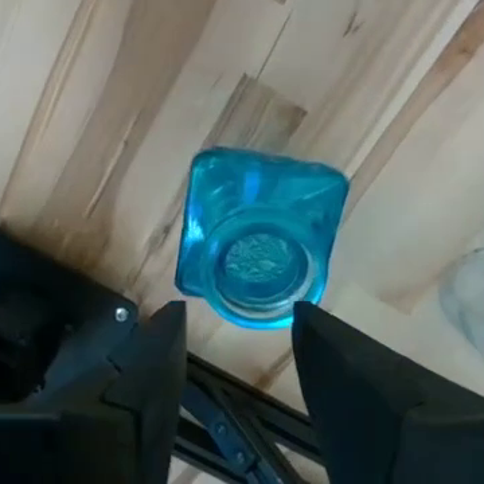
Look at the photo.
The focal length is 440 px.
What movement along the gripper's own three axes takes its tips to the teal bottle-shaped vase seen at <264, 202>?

right: 0.01 meters; up: 0.02 meters; forward: 0.06 meters

